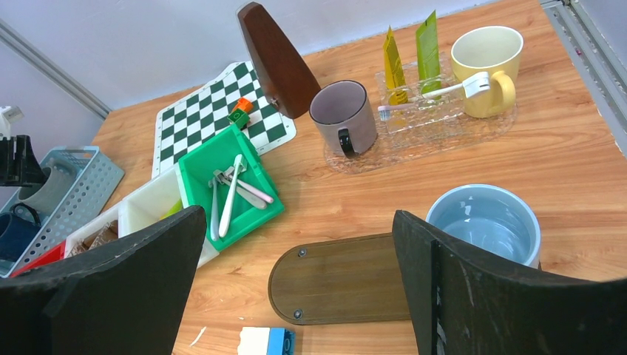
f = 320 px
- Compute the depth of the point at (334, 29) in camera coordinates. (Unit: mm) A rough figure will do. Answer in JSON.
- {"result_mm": 701}
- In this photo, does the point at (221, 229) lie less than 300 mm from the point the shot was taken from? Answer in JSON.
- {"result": false}
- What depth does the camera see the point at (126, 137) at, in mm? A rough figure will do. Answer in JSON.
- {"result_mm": 839}
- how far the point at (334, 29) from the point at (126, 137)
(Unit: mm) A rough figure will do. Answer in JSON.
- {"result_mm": 602}
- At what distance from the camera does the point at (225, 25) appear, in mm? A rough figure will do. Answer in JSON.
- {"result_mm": 718}
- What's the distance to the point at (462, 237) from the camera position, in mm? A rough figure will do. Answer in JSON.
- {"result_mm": 335}
